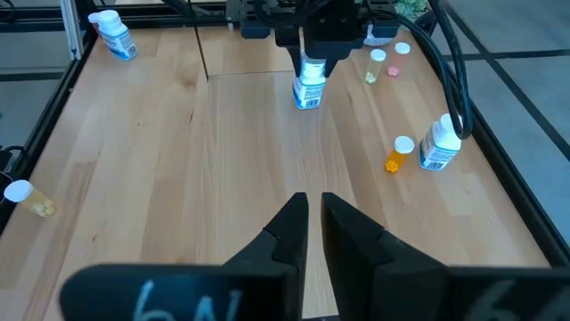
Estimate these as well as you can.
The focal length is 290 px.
Query: If a person described the white cap near (19, 190) as being to the left of the small white-capped bottle near (440, 144) here, did they get it right?
A) yes
B) no
Result: A
Query: From the camera's own point of view, is the small white-capped bottle near (440, 144) toward its right or left?
A) left
B) right
Result: B
